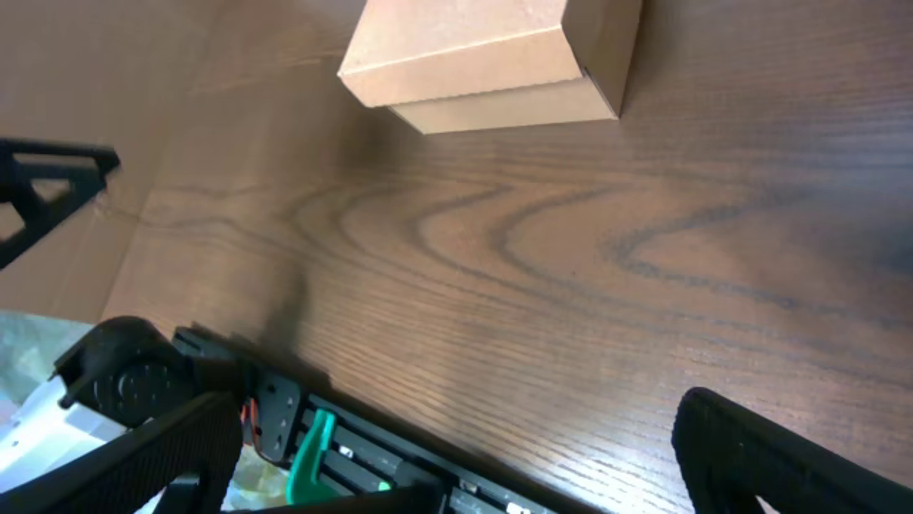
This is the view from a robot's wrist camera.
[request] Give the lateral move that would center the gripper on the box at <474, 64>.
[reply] right 1.3 cm
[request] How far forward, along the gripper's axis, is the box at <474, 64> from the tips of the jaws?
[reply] 25.5 cm
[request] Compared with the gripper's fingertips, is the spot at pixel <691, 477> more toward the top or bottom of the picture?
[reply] bottom
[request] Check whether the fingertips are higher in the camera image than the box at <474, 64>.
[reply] no
